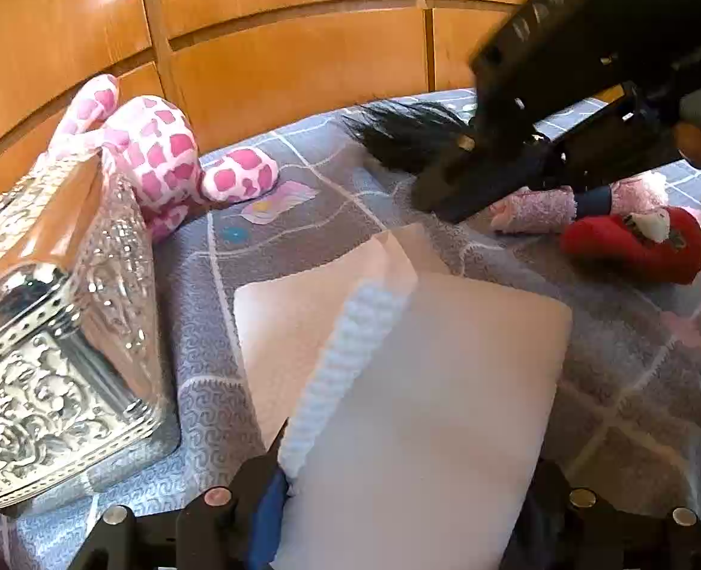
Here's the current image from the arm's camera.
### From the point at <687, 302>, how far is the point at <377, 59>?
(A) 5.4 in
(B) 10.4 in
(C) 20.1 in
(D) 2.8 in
(C)

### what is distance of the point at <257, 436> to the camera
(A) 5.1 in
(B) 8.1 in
(A)

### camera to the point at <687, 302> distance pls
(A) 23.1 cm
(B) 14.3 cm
(B)

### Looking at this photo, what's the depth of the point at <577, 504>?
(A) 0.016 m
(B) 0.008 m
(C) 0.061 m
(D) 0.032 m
(C)

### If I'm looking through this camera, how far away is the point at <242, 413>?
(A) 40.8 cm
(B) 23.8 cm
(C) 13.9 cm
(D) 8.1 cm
(C)

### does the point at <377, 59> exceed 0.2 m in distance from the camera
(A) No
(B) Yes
(B)

